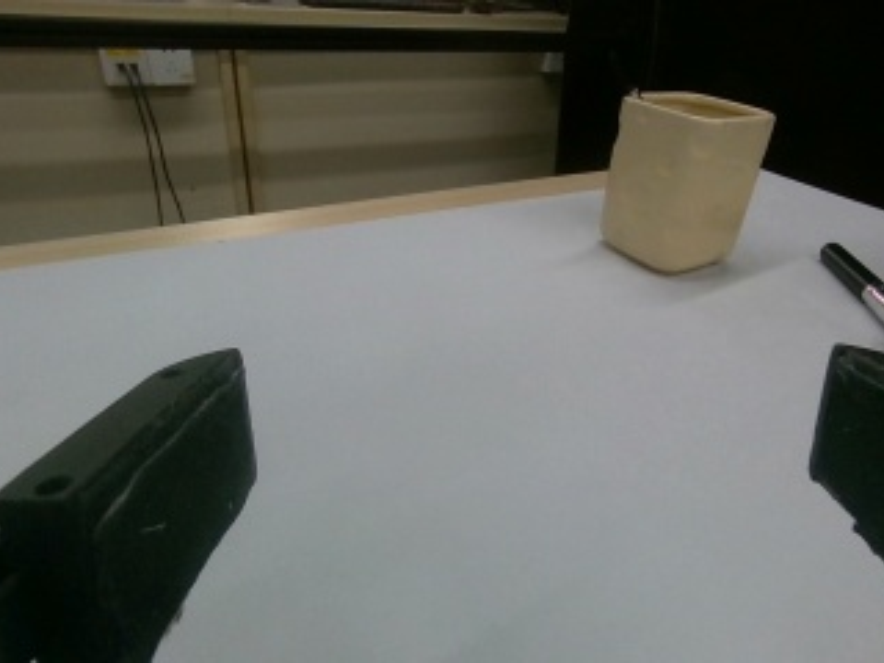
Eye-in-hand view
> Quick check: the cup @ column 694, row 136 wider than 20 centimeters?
No.
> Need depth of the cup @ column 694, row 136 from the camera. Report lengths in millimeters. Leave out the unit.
372
